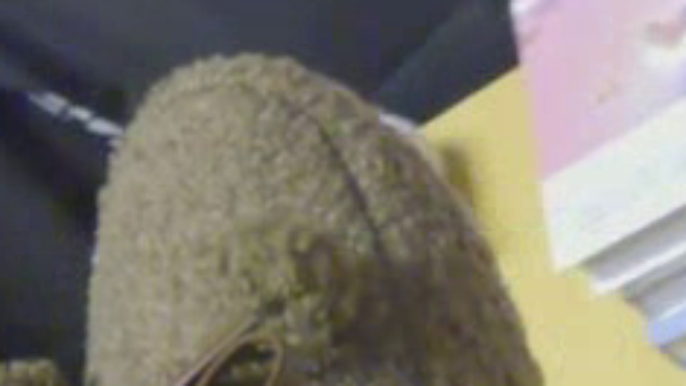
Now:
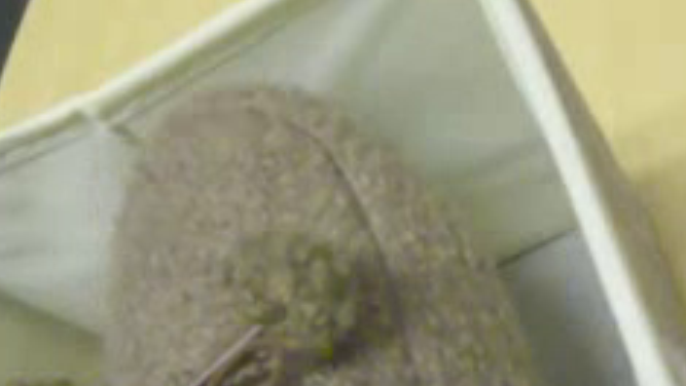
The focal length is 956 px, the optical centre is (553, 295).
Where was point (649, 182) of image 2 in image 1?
out of view
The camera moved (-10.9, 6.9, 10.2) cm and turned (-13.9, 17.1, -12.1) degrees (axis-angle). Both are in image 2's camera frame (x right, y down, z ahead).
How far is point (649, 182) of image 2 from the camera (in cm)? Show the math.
In image 1: out of view, so can't triangulate
Estimated depth ≈ 34.4 cm
